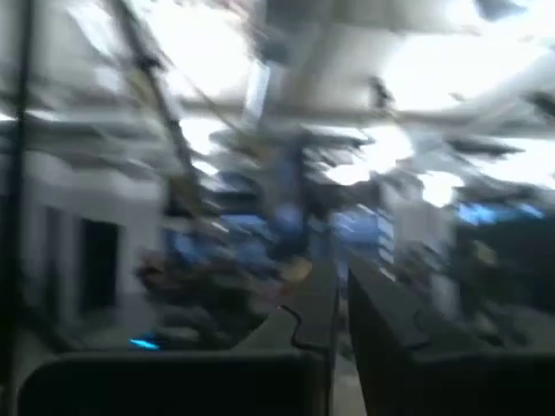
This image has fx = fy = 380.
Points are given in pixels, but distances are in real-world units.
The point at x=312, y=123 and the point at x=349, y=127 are 0.46 m apart.
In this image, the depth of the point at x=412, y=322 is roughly 0.07 m.
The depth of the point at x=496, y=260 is 4.12 m.
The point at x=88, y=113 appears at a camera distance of 4.06 m.
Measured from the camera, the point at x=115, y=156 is 4.44 m away.
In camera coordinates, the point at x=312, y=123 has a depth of 4.58 m.
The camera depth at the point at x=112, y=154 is 4.43 m.
